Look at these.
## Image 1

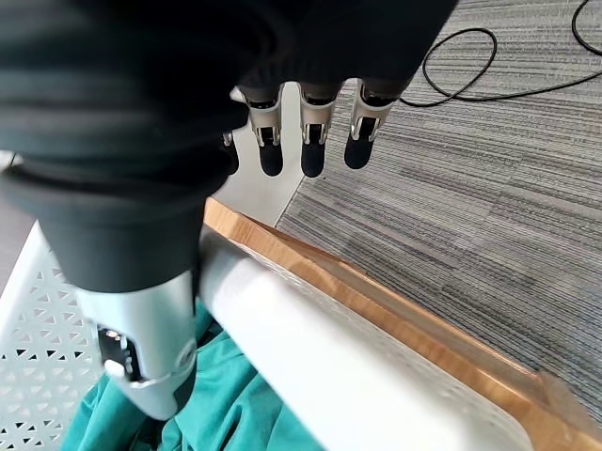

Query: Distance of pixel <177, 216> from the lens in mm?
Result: 67 mm.
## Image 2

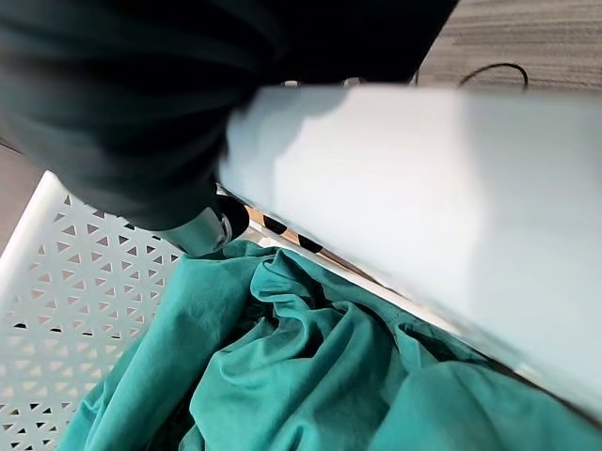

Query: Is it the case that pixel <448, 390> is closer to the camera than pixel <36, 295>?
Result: Yes.
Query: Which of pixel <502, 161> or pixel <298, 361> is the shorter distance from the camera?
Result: Pixel <502, 161>.
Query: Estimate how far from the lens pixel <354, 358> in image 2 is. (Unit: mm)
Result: 116 mm.
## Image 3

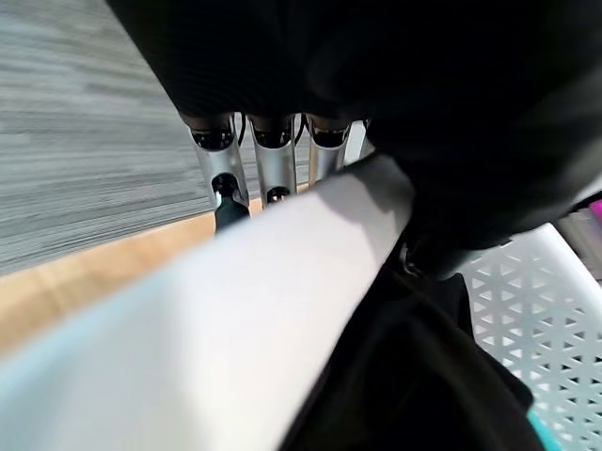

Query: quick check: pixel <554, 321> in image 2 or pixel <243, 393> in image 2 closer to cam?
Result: Pixel <554, 321> in image 2.
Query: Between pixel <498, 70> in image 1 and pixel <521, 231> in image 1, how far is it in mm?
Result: 319 mm.
